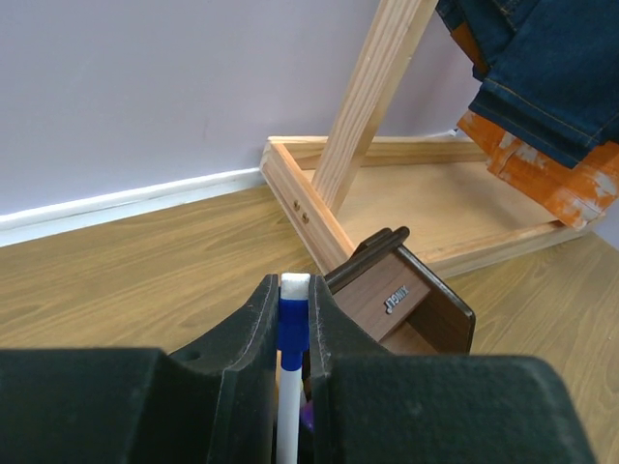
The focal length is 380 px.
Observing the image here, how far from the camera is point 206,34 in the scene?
359 mm

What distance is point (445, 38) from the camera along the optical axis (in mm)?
598

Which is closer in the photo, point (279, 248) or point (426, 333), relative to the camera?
point (426, 333)

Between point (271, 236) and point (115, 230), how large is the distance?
162 mm

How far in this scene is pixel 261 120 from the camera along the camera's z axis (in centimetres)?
48.3

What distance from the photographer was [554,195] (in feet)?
1.826

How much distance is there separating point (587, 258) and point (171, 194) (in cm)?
67.4

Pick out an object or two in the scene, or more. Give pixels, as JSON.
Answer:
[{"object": "blue band", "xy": [292, 324]}]

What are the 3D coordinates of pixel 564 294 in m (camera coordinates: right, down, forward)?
(0.368, 0.084, 0.546)

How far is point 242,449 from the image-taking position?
2.69 inches

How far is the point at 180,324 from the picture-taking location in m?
0.328

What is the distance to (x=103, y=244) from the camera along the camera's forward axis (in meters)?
0.359

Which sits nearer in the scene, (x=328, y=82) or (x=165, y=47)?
(x=165, y=47)

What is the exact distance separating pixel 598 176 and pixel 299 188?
0.418 metres

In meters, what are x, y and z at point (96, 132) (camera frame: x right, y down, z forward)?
(-0.206, -0.099, 0.358)

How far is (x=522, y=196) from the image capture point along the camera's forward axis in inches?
28.30

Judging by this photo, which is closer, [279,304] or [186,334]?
[279,304]

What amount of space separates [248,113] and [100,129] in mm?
169
